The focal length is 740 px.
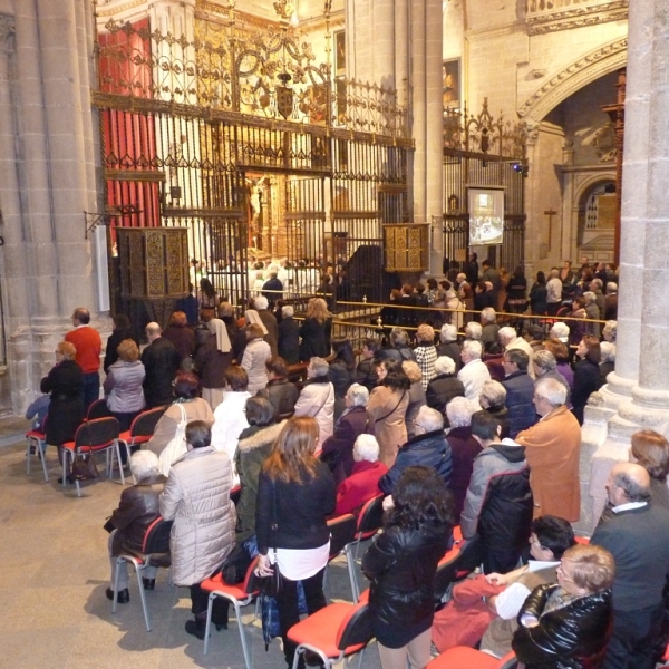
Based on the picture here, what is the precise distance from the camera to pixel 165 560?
4.68 m

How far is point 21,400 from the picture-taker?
925 centimetres

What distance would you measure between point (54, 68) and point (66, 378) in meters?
4.11

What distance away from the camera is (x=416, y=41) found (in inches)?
591

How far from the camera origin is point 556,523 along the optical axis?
10.7ft

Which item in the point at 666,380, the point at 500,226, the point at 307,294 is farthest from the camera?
the point at 500,226

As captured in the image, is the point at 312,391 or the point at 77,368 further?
the point at 77,368

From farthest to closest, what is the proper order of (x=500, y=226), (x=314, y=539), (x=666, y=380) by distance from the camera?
(x=500, y=226) → (x=666, y=380) → (x=314, y=539)

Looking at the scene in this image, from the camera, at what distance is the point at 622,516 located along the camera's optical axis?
3.35m

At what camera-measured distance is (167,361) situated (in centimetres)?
784

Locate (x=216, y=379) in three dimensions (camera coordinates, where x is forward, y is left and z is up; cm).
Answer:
(855, 137, -53)

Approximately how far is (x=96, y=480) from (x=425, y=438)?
4106 mm

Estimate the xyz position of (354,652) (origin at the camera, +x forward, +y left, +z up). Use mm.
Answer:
(3574, -95, -1547)

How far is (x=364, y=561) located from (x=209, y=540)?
1.38m

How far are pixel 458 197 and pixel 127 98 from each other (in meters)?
10.1

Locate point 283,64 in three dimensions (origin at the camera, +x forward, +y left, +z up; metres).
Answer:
(12.23, 0.84, 4.50)

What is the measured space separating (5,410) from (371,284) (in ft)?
25.1

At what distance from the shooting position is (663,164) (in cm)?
482

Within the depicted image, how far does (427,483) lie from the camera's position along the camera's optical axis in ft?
10.9

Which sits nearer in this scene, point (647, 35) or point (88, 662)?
point (88, 662)

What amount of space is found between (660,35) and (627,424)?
2.58m

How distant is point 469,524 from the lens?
4.16 metres

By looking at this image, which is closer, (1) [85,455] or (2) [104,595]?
(2) [104,595]
